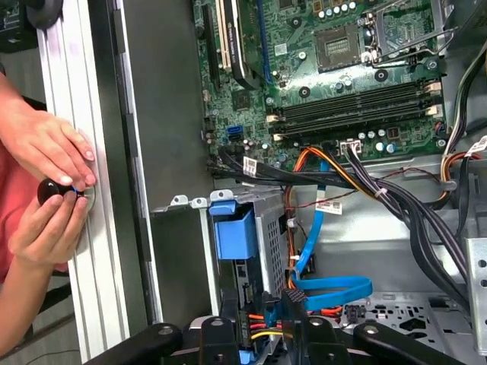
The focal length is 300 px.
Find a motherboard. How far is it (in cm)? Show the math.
Location: (332, 75)
Edge pixels: (203, 86), (441, 78)
Span in pixels = √((441 - 203)² + (86 - 78)²) = 238 px
True span ≈ 24.7 cm
Distance from the camera = focal length × true span / span in pixels = 300 × 24.7 / 238 = 31.1 cm
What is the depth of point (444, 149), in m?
0.28
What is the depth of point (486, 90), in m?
0.27
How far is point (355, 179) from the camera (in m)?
0.26
